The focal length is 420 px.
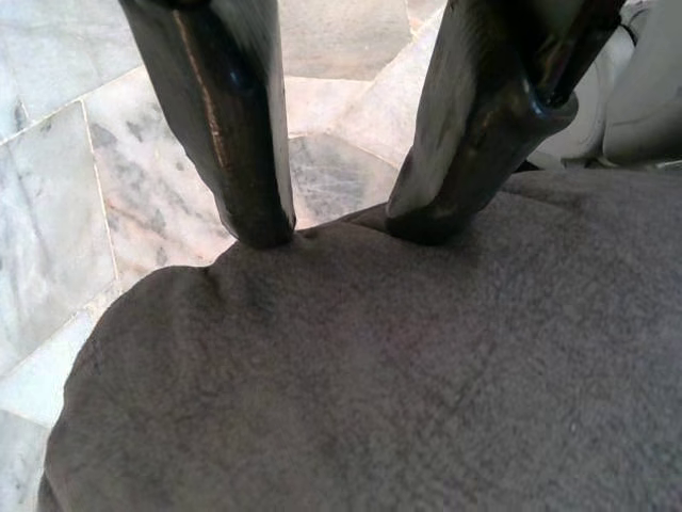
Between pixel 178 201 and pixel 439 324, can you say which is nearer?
pixel 439 324

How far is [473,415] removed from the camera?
0.064 metres

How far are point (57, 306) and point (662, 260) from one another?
0.877 meters

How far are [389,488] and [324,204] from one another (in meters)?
0.601

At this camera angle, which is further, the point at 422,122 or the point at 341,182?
the point at 341,182

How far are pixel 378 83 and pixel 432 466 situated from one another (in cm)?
63.7

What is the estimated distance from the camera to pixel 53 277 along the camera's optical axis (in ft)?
2.418

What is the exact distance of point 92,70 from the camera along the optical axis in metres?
0.708

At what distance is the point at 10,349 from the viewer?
760 mm

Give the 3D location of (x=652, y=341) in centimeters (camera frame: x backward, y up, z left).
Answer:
(-6.7, -1.4, -5.0)

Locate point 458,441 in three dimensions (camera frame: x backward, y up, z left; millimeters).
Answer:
(-63, -28, -17)

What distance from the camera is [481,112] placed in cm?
5.9

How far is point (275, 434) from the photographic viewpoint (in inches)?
2.61

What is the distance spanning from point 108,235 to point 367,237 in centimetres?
74.7

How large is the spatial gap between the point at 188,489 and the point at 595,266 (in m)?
0.078

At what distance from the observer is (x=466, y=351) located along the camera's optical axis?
69 mm

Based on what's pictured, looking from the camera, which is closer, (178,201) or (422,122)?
(422,122)

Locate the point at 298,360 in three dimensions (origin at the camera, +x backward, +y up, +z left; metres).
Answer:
(-0.072, -0.018, 0.008)

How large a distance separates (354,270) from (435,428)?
0.103 feet

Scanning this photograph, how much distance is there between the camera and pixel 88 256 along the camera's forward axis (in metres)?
0.723

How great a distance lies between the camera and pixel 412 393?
0.218ft
